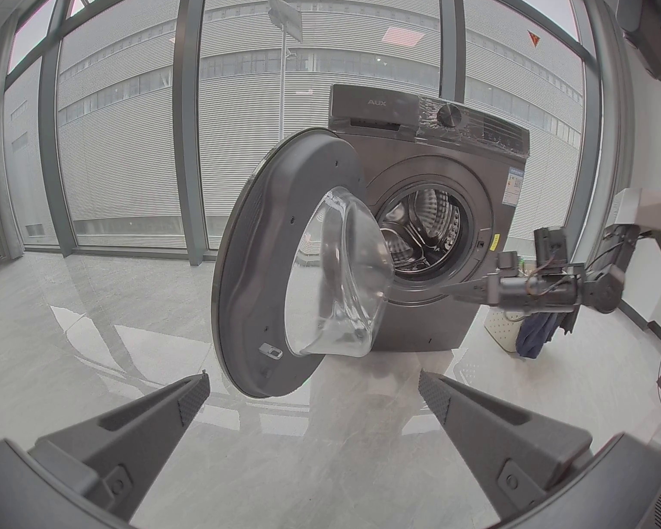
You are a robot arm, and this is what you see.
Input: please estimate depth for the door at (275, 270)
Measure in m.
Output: Roughly 0.225 m.
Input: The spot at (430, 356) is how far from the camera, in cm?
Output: Roughly 81.3 cm.
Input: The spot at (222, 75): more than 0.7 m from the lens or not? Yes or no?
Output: Yes.
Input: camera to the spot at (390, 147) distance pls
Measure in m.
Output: Roughly 0.499 m.
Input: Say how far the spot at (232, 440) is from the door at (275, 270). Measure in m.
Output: Roughly 0.559 m.
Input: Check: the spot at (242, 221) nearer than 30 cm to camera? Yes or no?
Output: Yes.
